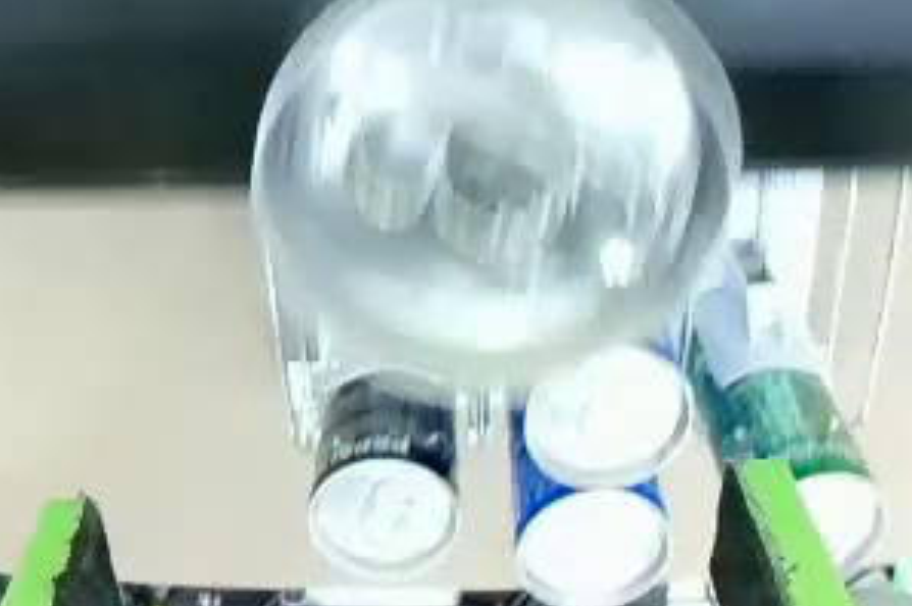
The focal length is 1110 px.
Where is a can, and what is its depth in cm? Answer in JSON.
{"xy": [381, 494], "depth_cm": 36.3}
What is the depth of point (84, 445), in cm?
52.3
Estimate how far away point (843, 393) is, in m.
0.476
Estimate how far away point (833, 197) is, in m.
0.436
